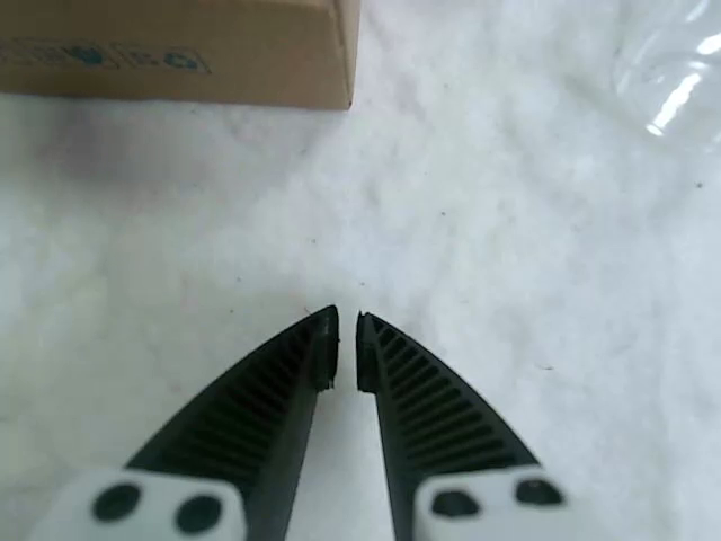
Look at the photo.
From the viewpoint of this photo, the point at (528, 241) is 18 cm away.
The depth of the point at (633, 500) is 17 cm.
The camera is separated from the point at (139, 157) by 19 cm.
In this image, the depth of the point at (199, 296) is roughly 18 cm.
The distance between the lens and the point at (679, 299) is 17 cm.
